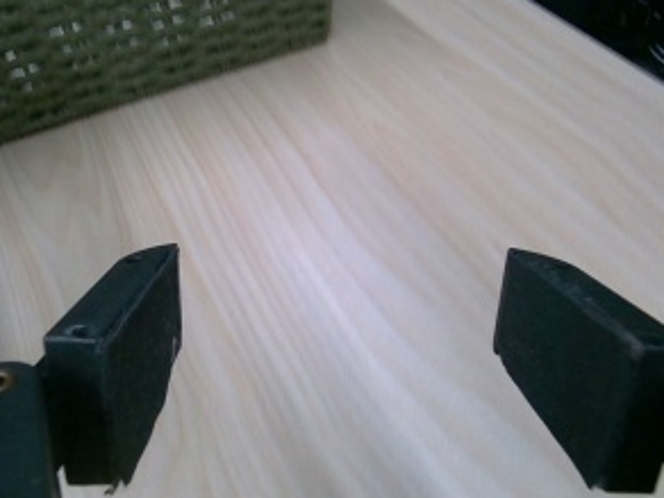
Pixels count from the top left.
Q: Which of pixel (326,469) or pixel (330,292) is the shorter distance from the camera? Return JSON.
A: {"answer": "pixel (326,469)"}
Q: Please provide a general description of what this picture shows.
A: The picture shows the two dark jaws of an open gripper above a pale wood-grained surface, with part of a green woven object at the upper left.
Q: Please determine how far apart pixel (442,94) and the green woven basket at (71,46) are. (Unit: centimeters) Round it. Return JSON.
A: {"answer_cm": 22}
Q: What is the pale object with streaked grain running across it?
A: It appears to be a wood-grained tabletop.
Q: I'd like to know which is nearer the camera: pixel (73,217) or pixel (376,487). Return JSON.
A: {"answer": "pixel (376,487)"}
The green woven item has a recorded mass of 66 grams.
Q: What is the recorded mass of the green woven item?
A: Its recorded mass is 66 grams.
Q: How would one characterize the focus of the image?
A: Soft and somewhat blurry.
Q: Work out how far the green woven basket at (71,46) is from the camera's viewpoint. (Unit: centimeters) Round it. Return JSON.
A: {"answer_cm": 25}
